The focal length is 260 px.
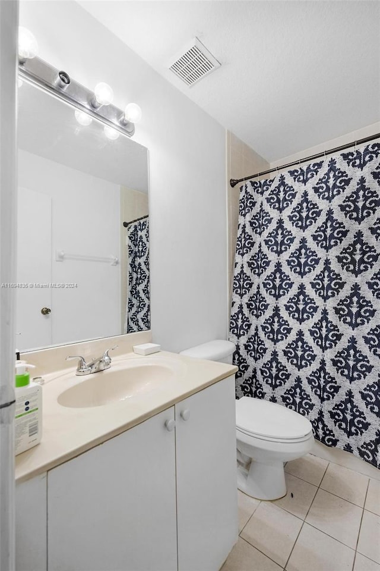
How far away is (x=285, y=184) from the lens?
1832 millimetres

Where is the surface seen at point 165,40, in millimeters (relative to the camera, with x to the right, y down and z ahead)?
(-115, -1172, 1268)

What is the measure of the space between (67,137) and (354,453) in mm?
2194

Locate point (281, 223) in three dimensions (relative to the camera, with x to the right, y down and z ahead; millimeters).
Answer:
(637, -434, 1848)

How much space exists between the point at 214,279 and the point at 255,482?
121 cm

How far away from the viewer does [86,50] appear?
1146 millimetres

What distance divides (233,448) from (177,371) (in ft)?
1.27

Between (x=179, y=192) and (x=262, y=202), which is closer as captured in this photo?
(x=179, y=192)

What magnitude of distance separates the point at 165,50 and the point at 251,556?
7.71ft

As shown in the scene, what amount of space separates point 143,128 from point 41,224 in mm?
768

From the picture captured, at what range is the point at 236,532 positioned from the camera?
3.61 ft

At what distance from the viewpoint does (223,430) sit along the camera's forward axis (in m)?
1.01

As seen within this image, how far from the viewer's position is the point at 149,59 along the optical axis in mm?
1368

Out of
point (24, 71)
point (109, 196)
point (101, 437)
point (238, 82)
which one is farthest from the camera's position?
point (238, 82)

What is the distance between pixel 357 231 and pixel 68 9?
1.75 meters

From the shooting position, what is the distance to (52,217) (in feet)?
3.38

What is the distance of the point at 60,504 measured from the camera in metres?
0.54

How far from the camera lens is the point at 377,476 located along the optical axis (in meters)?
1.56

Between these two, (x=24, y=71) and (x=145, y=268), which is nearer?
(x=24, y=71)

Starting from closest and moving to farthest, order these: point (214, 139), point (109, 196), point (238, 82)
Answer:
1. point (109, 196)
2. point (238, 82)
3. point (214, 139)

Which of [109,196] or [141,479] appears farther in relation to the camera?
[109,196]

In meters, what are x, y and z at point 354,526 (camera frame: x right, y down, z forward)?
(0.78, 1.14, 1.25)

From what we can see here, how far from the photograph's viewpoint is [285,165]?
181 cm
